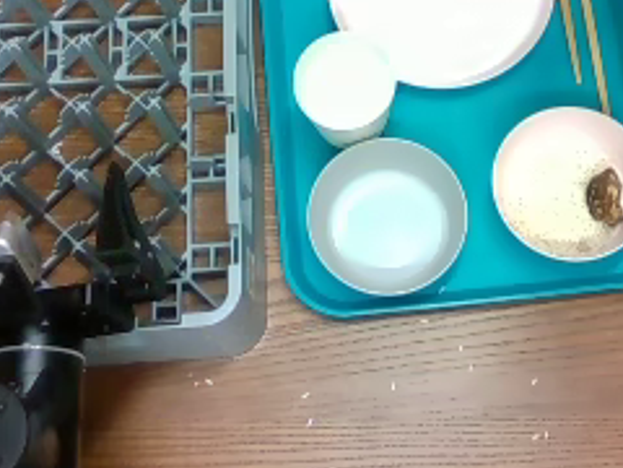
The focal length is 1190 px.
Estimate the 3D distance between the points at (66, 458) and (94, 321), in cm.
8.3
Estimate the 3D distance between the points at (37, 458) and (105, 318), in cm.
11.2
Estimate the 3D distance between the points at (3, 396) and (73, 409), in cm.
9.3
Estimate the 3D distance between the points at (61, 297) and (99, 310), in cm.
2.5
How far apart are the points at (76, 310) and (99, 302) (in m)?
0.015
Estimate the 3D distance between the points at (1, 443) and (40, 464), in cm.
3.8
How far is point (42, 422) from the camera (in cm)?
62.6
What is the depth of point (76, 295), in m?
0.689
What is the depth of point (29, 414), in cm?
60.3
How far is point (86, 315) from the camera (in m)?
0.707
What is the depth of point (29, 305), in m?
0.692
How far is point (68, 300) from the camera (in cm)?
68.8
